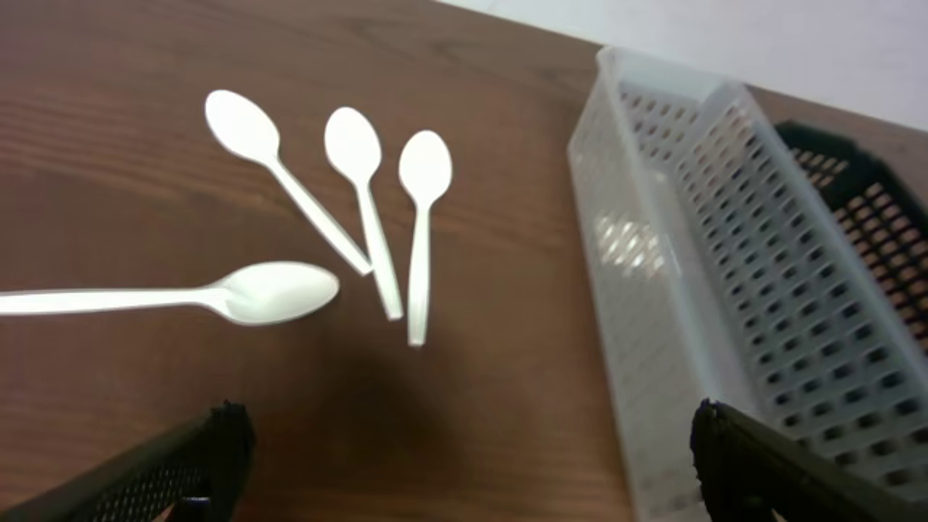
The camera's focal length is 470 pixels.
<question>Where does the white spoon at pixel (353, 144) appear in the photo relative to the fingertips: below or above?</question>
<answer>above</answer>
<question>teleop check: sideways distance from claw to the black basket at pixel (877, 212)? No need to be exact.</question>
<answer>13 in right</answer>
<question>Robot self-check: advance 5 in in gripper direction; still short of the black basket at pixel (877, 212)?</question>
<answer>yes</answer>
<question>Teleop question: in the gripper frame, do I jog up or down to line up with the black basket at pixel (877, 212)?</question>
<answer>down</answer>
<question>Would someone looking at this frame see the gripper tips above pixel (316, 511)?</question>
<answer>yes</answer>
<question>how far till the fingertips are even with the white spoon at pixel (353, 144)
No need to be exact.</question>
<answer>10 in</answer>
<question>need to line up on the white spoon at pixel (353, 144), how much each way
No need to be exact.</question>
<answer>3 in left, 0 in up</answer>
